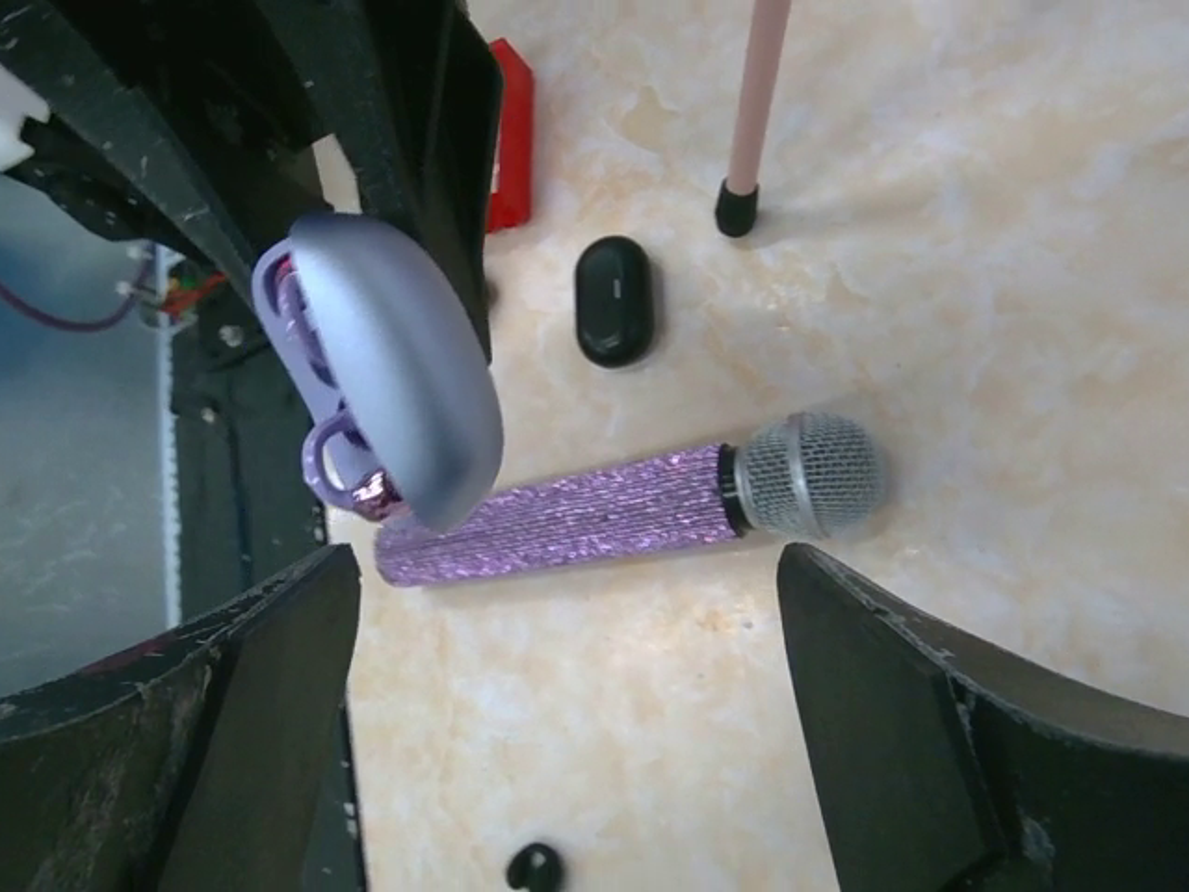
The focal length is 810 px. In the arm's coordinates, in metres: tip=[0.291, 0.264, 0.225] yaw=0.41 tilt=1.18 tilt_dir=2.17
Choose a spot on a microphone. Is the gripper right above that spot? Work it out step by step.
Microphone: at (794, 484)
Spot straight below the gripper: (789, 623)
Error right in the picture ≈ 0.015 m
Error up in the picture ≈ 0.047 m
Picture right, in the arm's axes = (cos(yaw), sin(yaw)) = (cos(0.41), sin(0.41)) = (0.917, 0.399)
Picture up, in the arm's axes = (-sin(yaw), cos(yaw)) = (-0.399, 0.917)
Move = error right · picture right + error up · picture up = 0.015 · (0.917, 0.399) + 0.047 · (-0.399, 0.917) = (-0.005, 0.049) m
New position = tip + move = (0.291, 0.264) + (-0.005, 0.049) = (0.286, 0.313) m
Length of the move = √((-0.005)² + 0.049²) = 0.049 m
Lined up (within 0.02 m)? 0.049 ≥ 0.02, so no
